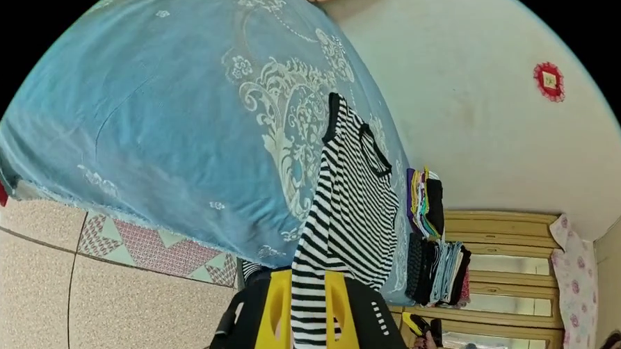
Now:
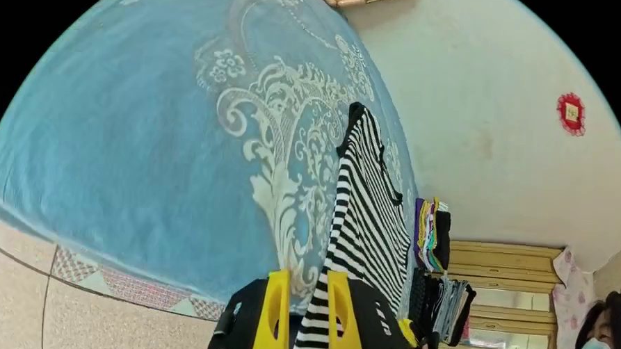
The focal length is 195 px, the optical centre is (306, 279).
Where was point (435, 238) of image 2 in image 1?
[427, 204]
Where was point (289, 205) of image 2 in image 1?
[287, 154]
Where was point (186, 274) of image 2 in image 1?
[225, 188]
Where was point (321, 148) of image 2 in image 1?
[307, 119]
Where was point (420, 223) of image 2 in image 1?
[412, 191]
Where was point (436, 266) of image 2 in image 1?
[431, 231]
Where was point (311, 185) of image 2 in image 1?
[302, 144]
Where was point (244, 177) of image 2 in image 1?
[258, 134]
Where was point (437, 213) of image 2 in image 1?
[427, 181]
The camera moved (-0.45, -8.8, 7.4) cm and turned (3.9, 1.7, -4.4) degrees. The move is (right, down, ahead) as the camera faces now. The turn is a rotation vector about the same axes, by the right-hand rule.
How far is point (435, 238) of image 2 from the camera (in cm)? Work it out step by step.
Same point in image 1: (427, 204)
Lens distortion: too large to triangulate
Depth by eye ≈ 87.0 cm
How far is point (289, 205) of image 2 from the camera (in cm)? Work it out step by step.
Same point in image 1: (287, 154)
Lens distortion: too large to triangulate
Depth by eye ≈ 16.8 cm
